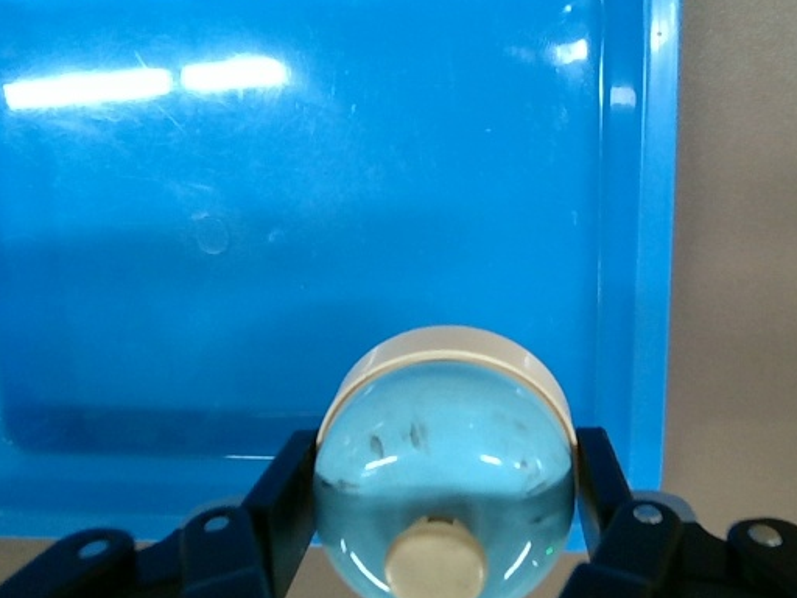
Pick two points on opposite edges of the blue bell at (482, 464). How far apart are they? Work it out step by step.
Actual size: about 5.7 cm
Edge pixels: (315, 464), (578, 464)
Size in the image = 578 - 315 = 263 px
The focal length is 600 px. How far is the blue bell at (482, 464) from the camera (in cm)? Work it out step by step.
Distance = focal length * actual size / size in the image = 600 * 5.7 / 263 = 13.0 cm
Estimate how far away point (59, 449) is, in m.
0.29
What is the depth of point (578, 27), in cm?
24.4
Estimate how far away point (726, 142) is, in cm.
25.3
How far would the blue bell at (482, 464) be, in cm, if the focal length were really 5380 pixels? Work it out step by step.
Distance = focal length * actual size / size in the image = 5380 * 5.7 / 263 = 116.6 cm
